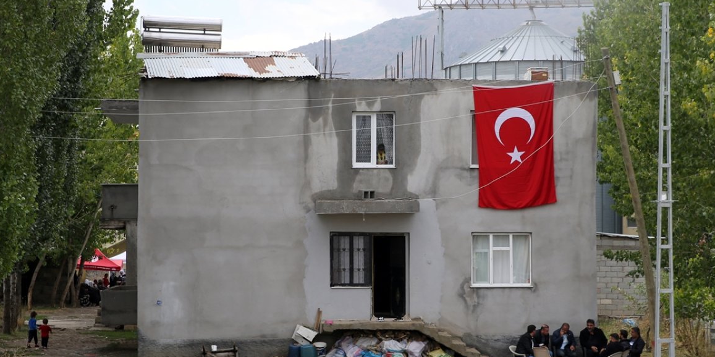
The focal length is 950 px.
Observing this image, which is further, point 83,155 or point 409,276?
point 83,155

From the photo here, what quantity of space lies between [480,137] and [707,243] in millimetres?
5919

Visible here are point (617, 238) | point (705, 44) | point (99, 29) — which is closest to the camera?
point (705, 44)

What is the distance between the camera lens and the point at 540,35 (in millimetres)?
51926

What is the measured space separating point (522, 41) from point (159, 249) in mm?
32801

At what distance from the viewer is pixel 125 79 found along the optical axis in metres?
41.1

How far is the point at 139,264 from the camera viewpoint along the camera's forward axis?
2265 centimetres

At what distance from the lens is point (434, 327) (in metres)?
22.8

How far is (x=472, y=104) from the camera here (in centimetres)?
2361

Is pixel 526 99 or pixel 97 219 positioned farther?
pixel 97 219

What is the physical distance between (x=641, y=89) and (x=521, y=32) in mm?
29473

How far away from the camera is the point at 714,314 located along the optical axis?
26410mm

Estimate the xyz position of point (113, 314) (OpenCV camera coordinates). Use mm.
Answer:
(-6488, 3607, 25412)

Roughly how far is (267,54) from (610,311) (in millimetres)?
16275

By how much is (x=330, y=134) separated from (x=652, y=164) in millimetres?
8299

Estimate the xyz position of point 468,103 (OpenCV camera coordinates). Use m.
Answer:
(2.75, -1.86, 23.63)

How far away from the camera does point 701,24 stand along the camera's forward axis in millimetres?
22553

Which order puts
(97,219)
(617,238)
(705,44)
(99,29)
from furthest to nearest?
(97,219)
(617,238)
(99,29)
(705,44)

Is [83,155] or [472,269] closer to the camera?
[472,269]

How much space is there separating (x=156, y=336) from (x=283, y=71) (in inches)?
278

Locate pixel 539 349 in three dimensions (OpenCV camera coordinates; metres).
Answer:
(4.07, 3.83, 21.19)

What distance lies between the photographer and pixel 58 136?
25.8 m

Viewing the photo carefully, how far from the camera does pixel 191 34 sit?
3099 centimetres
